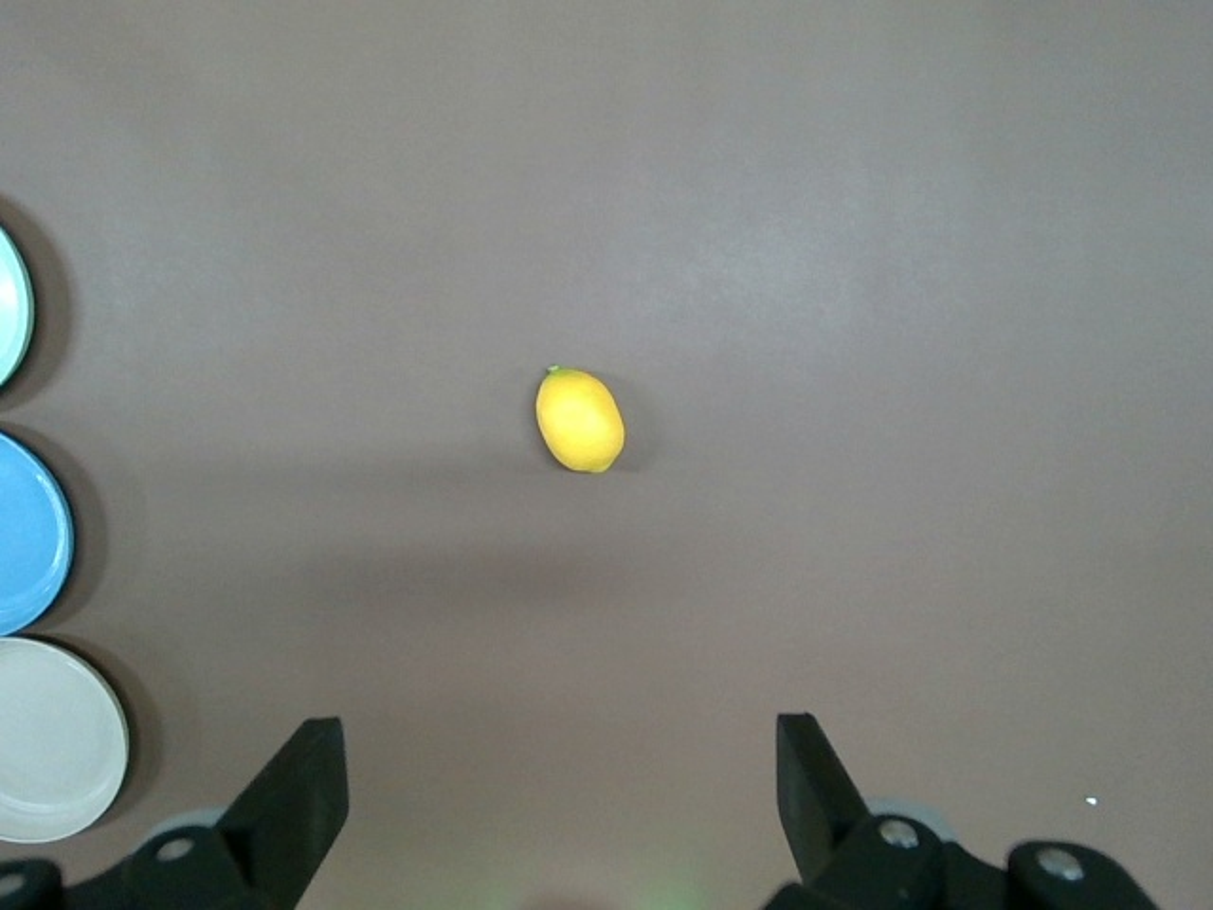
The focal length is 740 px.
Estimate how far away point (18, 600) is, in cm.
64.1
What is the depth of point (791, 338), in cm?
60.0
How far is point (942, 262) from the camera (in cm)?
58.6
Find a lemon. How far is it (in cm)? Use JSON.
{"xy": [575, 402], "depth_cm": 54.7}
